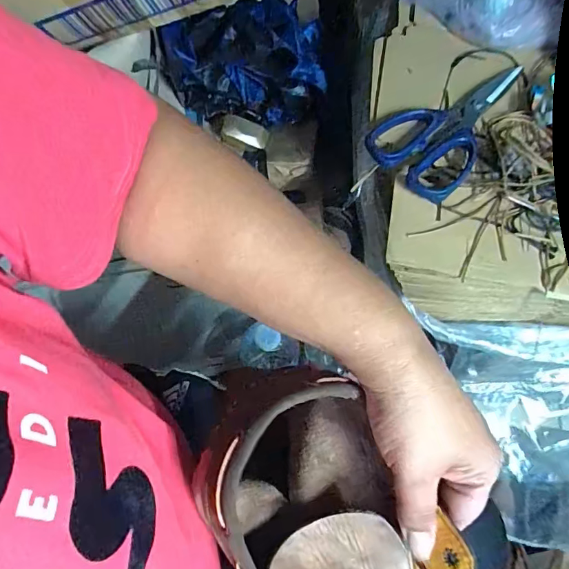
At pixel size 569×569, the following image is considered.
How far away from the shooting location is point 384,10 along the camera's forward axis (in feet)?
1.50

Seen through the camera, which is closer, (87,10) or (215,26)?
(87,10)

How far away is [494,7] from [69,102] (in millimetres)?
380

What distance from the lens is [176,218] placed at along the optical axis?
0.796ft

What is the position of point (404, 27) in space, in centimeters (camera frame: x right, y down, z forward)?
(11.4, -24.5, 43.2)

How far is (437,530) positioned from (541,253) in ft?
0.71

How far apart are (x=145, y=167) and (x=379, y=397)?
0.580ft

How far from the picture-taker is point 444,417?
9.23 inches

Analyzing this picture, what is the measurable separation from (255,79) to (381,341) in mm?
364

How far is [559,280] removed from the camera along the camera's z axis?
13.28 inches

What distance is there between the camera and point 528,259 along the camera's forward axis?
1.136 feet

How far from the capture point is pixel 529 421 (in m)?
0.40

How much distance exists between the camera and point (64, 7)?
0.35 meters

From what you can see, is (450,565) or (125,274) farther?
(125,274)

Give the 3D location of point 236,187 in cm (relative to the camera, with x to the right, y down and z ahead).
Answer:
(-2.7, -5.5, 25.4)

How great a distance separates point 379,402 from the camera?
24.2 cm

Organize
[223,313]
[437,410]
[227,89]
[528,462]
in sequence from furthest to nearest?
[223,313]
[227,89]
[528,462]
[437,410]

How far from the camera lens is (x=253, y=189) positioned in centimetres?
25.5

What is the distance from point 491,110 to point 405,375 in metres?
0.28

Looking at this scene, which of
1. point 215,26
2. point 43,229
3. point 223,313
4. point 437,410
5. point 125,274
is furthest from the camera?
point 223,313

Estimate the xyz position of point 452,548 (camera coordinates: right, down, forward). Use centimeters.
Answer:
(9.2, 14.6, 24.9)

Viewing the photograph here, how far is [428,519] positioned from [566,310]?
8.04 inches

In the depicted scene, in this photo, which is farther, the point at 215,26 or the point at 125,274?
the point at 125,274
